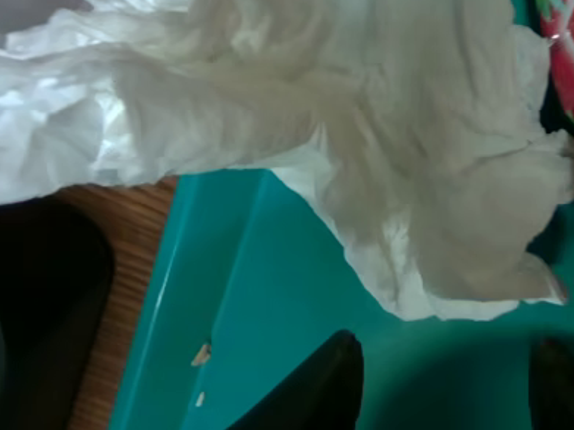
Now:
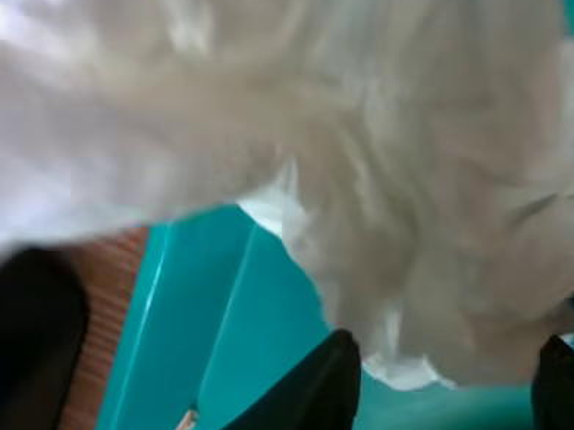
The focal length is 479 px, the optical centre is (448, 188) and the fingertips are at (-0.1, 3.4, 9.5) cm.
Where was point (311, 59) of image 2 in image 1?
[323, 57]
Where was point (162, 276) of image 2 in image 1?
[184, 233]
